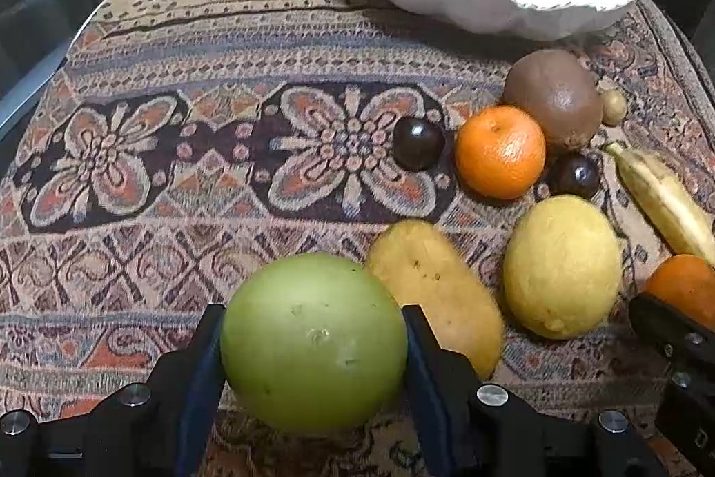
The true width of the green fruit seen at (311, 331) is 4.4 cm.
Looking through the camera, the orange seen at (499, 145) is about 18.5 cm away.
